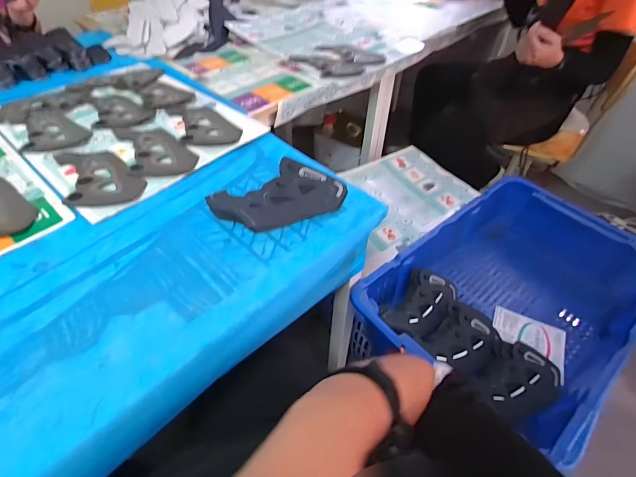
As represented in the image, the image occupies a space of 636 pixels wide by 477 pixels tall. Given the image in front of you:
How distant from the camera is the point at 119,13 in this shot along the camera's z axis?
4.396ft

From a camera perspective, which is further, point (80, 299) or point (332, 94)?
point (332, 94)

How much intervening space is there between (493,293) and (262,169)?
70.9 centimetres

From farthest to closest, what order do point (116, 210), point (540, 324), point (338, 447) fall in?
1. point (540, 324)
2. point (116, 210)
3. point (338, 447)

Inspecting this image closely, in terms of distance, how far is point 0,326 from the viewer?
443 mm

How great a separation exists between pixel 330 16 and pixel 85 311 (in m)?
1.312

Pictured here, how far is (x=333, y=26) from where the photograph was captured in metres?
1.272

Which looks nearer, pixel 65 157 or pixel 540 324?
pixel 65 157

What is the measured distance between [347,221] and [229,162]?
27.1 cm

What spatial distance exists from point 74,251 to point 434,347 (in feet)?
2.259

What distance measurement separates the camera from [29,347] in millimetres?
427

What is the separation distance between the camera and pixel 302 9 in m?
1.387

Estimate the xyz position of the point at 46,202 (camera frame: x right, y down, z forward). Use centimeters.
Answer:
(-45.5, -6.1, 59.9)

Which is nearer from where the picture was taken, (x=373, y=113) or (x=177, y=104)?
(x=177, y=104)

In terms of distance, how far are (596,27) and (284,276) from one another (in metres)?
1.183

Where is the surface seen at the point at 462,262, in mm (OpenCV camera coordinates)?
(408, 68, 1014)

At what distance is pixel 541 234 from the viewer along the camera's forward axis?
1.112 meters

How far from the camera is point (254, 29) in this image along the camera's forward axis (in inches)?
48.14

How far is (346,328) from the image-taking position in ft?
2.932

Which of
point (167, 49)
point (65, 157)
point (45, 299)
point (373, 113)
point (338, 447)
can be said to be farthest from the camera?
point (373, 113)

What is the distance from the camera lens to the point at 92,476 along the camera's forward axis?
0.382 m

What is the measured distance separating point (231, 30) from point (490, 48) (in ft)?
4.322

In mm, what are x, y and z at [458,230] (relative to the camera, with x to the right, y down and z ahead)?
(394, -22, 1008)
